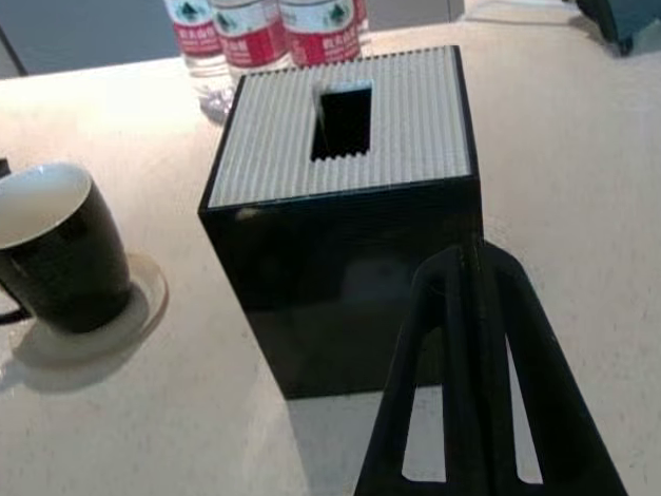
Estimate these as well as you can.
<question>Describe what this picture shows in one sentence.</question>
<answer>A black gripper reaches over a pale tabletop toward a black box with a ribbed light-grey top, with a dark mug on a saucer to the left and water bottles with red labels behind.</answer>
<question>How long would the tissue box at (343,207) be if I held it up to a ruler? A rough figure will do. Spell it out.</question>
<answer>One hundred eighty-five millimetres.</answer>
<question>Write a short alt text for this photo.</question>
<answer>Gripper near a tissue box on a table</answer>
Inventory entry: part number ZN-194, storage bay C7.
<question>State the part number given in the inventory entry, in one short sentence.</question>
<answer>The part number is ZN-194.</answer>
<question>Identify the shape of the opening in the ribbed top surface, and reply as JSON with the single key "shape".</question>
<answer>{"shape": "rectangle"}</answer>
